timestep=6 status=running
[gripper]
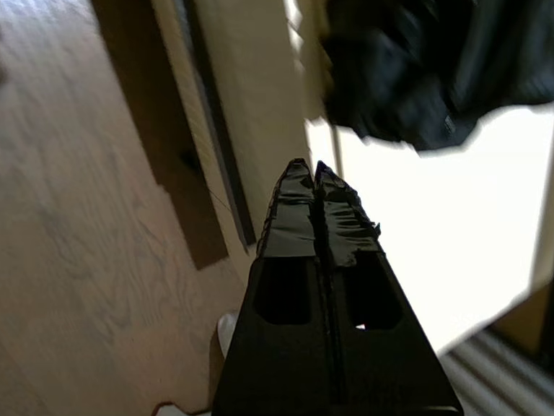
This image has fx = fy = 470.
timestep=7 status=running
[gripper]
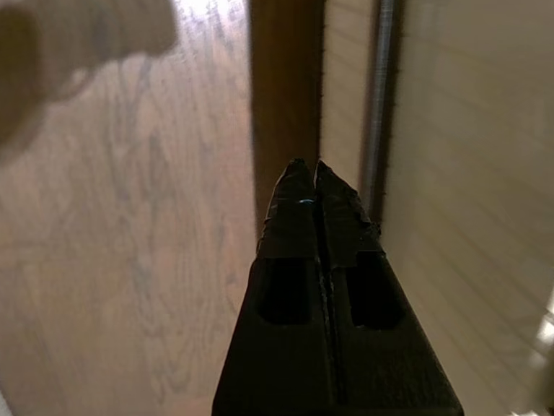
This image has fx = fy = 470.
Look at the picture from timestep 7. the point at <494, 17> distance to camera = 19.5 cm.
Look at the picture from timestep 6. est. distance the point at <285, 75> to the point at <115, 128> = 43.5 cm.
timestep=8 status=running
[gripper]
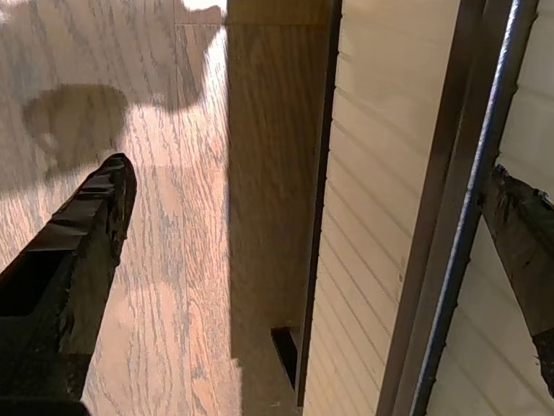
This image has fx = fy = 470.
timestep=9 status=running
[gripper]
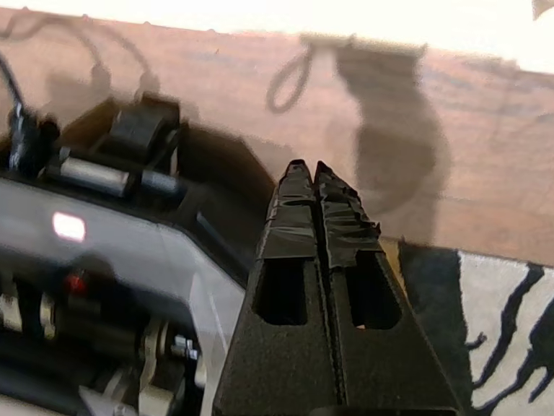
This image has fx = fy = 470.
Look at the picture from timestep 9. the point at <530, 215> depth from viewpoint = 63.1 cm.
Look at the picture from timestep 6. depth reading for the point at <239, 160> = 43.9 cm.
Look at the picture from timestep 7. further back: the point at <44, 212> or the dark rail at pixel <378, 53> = The point at <44, 212>.
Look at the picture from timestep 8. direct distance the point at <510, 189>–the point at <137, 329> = 43.7 cm.
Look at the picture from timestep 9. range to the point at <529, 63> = 52.7 cm.
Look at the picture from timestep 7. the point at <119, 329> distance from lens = 66.2 cm.
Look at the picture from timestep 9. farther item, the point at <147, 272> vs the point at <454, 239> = The point at <454, 239>.
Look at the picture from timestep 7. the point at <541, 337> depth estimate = 19.3 cm.
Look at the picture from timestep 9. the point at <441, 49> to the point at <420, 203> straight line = 21.0 cm.
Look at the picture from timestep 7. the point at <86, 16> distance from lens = 46.6 cm.
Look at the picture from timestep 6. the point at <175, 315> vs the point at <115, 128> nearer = The point at <115, 128>.
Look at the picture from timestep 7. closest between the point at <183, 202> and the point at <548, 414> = The point at <548, 414>.
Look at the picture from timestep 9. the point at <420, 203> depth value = 65.3 cm.
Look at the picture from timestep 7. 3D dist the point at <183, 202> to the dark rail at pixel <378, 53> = 37.4 cm.
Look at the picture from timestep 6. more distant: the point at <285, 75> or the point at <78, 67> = The point at <78, 67>.
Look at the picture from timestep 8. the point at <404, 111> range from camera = 21.1 cm.
